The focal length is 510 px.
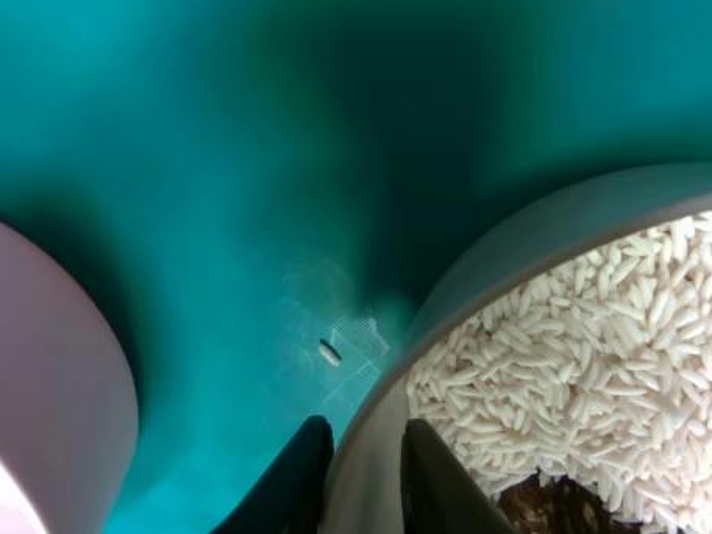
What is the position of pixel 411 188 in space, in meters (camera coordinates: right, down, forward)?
(0.011, -0.016, 0.101)

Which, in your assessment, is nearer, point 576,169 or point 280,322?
point 576,169

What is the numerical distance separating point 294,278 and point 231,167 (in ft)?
0.091

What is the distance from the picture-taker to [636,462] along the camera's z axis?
0.110m

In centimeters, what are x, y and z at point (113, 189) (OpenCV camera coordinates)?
(-5.3, -1.7, 11.1)

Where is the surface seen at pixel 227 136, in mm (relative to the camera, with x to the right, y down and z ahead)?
(-26, -26, 102)

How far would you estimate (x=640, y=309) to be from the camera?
9.8 centimetres

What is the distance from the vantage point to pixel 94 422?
10.5 cm

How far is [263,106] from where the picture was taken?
99 millimetres

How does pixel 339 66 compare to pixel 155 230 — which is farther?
pixel 155 230

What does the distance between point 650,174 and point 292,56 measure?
0.069 metres

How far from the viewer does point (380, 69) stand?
9.3cm

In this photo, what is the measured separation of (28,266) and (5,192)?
0.065 feet

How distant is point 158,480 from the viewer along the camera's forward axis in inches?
5.91

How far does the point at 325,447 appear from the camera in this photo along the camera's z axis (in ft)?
0.277

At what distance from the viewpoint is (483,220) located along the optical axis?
10.2 cm

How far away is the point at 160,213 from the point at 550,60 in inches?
3.34

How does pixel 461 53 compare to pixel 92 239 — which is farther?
pixel 92 239

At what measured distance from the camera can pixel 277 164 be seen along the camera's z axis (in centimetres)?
10.3

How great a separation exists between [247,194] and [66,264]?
0.165ft

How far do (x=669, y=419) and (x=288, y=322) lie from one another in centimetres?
8.6
